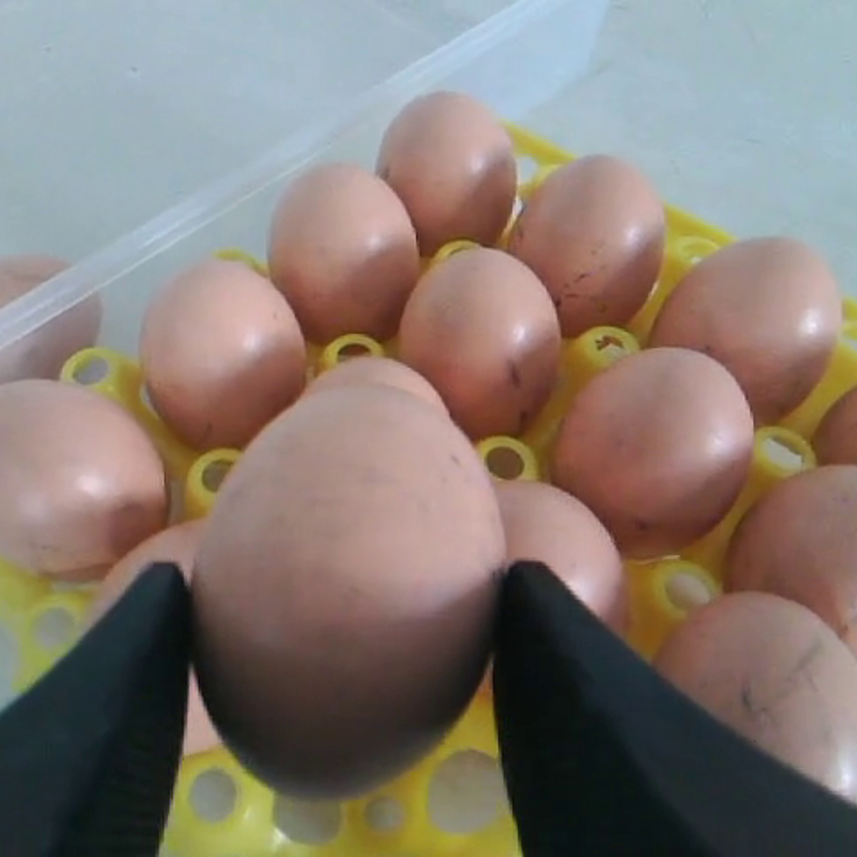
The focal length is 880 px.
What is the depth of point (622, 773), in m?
0.076
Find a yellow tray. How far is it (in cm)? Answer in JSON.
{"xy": [25, 602], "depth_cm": 20.0}
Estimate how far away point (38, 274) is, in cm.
24.9
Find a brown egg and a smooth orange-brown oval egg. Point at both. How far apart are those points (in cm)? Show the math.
Brown egg: at (652, 447), depth ≈ 19.8 cm
Smooth orange-brown oval egg: at (756, 304), depth ≈ 22.4 cm
Difference across the image ≈ 4.9 cm
Depth difference = 22.4 − 19.8 = 2.6 cm
Straight-line distance = √(difference across the image² + depth difference²) = √(4.9² + 2.6²) = 5.5 cm
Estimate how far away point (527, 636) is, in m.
0.104
